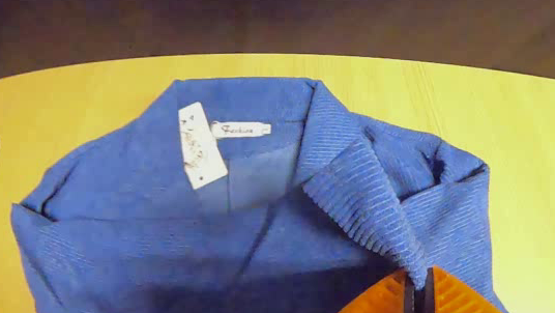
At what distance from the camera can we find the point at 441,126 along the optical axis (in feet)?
1.115

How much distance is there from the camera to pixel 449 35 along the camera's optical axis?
321 mm

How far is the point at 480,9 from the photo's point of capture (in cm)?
26.3

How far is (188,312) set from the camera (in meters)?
0.218

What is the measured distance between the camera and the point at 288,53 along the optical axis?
0.395 meters

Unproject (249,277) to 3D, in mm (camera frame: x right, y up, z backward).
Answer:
(-27, -98, -232)

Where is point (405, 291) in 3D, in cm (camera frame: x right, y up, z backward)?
(4.9, -6.5, -12.1)

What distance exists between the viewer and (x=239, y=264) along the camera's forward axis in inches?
9.41

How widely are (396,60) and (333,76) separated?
0.088 meters

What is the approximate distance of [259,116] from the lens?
0.307 metres

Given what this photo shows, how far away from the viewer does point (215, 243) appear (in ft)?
0.826
